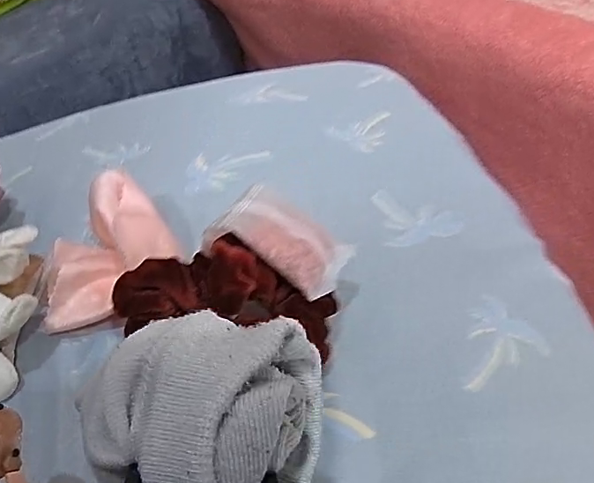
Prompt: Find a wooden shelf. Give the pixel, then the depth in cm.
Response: Wooden shelf not found

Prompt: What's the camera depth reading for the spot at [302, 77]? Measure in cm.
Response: About 42.2 cm

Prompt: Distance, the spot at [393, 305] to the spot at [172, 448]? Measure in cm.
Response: About 16.5 cm

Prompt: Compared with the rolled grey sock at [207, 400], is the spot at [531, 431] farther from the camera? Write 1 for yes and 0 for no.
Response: 1

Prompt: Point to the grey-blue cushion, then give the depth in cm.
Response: [21, 56], 62.4 cm

